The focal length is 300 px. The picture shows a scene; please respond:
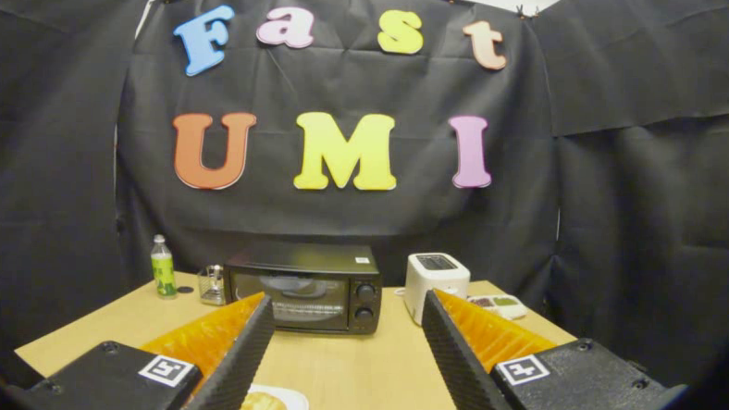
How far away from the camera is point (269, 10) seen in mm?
967

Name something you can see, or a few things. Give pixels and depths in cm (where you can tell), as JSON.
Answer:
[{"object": "small glass jar", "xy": [213, 284]}, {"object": "wooden table", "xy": [360, 386], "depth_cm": 44.1}, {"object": "green bottle", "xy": [163, 267], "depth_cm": 66.2}, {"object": "white toaster", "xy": [436, 282]}, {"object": "small tray", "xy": [497, 304], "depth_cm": 74.3}, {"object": "toaster oven", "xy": [306, 286], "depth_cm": 58.0}]

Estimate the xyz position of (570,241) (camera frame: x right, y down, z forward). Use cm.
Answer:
(83.3, 18.1, 101.3)

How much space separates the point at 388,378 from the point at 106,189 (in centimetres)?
112.6

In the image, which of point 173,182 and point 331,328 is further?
point 173,182

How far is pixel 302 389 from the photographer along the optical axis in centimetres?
42.1

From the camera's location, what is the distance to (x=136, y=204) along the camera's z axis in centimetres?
90.7

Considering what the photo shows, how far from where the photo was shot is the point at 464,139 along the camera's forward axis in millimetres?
1048

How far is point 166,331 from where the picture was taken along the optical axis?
1.723 ft

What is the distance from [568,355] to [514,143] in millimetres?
1184

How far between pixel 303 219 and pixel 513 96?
3.243 feet

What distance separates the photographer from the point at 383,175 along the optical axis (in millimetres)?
1037

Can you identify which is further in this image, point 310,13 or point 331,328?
point 310,13

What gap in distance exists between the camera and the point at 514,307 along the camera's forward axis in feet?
2.303

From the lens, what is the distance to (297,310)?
610 millimetres

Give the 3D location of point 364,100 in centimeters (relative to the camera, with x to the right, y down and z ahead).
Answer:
(0.1, -43.4, 104.0)

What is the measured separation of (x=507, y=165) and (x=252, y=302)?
114.7 centimetres
